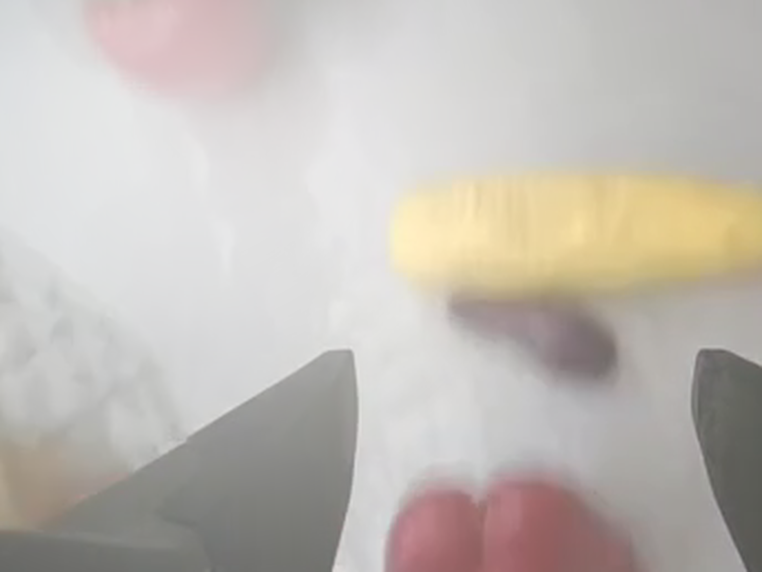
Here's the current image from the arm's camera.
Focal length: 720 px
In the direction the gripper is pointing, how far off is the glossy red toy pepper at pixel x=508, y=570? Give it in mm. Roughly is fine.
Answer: About 16 millimetres
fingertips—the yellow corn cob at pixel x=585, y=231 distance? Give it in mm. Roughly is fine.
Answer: About 106 millimetres
